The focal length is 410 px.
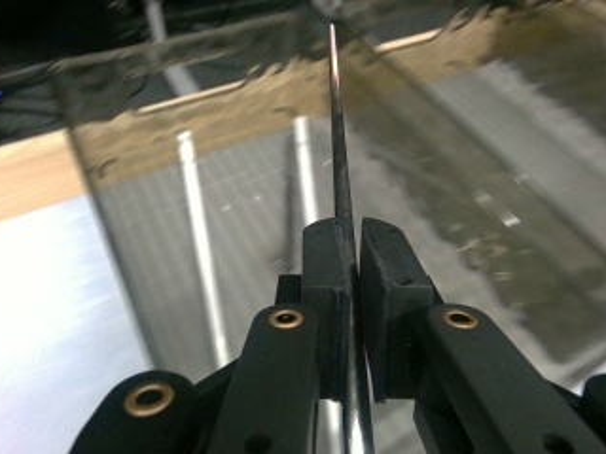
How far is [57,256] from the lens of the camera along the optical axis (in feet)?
0.79

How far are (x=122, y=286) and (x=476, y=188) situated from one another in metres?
0.20

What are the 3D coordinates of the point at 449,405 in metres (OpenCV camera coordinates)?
(0.023, 0.028, 0.063)

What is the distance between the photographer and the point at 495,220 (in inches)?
8.52

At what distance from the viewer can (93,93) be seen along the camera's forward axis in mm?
249

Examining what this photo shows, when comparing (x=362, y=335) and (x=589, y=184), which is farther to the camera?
(x=589, y=184)

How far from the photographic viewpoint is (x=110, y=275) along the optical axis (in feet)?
0.77

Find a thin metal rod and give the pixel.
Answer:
[334,133]

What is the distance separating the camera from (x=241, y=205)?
0.27 meters

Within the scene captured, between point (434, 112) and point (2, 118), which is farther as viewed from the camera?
point (2, 118)

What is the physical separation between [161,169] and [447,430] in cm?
26.2

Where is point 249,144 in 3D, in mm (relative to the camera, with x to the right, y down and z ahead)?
(-39, -60, 302)

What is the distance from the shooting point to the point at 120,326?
0.22 metres

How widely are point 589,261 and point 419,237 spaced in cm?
9.4

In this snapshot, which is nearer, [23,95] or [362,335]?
[362,335]

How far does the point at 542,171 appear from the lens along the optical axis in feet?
1.00

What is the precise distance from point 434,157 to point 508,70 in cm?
18.9

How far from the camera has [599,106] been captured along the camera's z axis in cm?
29.6
